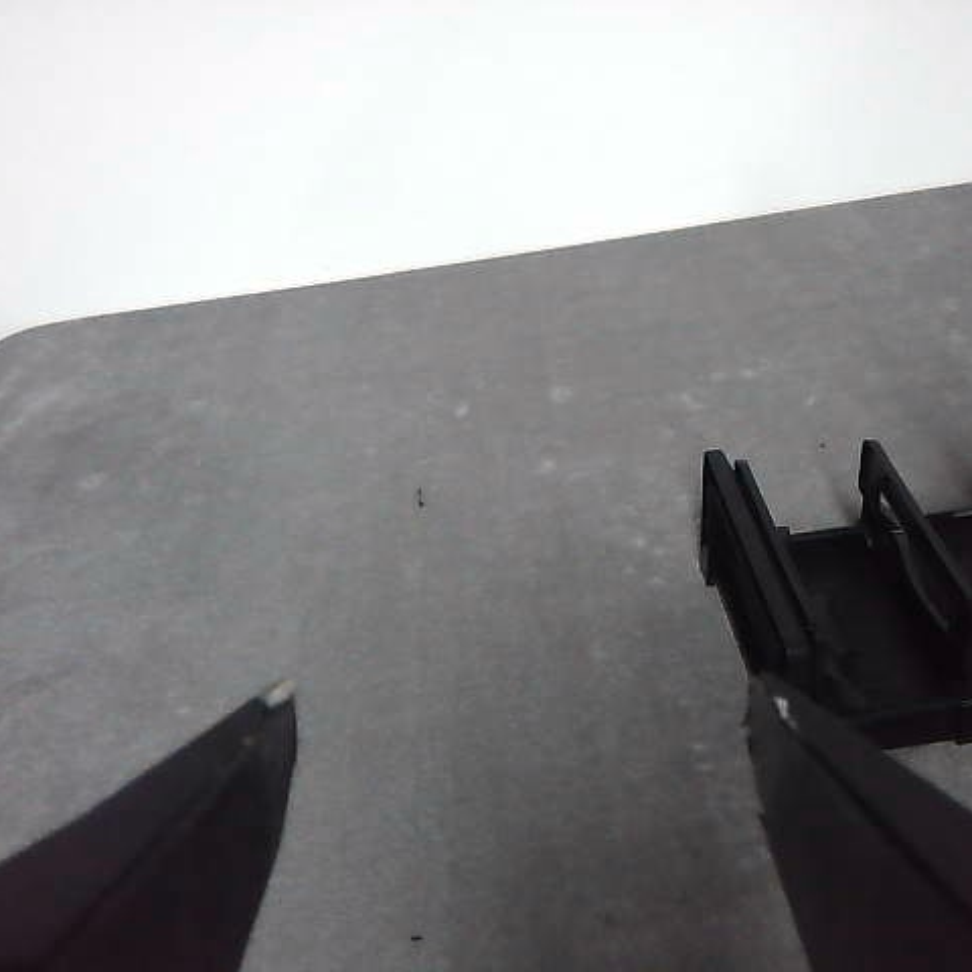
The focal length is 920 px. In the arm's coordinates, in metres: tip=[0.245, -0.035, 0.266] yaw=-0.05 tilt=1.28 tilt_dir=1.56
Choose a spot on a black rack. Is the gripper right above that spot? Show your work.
Black rack: pixel (964, 626)
Spot straight below the gripper: below the picture
Offset right in the picture: about 0.146 m
Offset up in the picture: about 0.166 m
Picture right, in the arm's axes = (cos(yaw), sin(yaw)) = (cos(-0.05), sin(-0.05)) = (0.999, -0.050)
Picture up, in the arm's axes = (-sin(yaw), cos(yaw)) = (0.050, 0.999)
Move = offset right * picture right + offset up * picture up = 0.146 * (0.999, -0.050) + 0.166 * (0.050, 0.999) = (0.154, 0.159) m
Target = tip + move = (0.245, -0.035) + (0.154, 0.159) = (0.399, 0.124) m
Length of the move = sqrt(0.154^2 + 0.159^2) = 0.221 m
Lined up (within 0.02 m)? 0.221 >= 0.02, so no
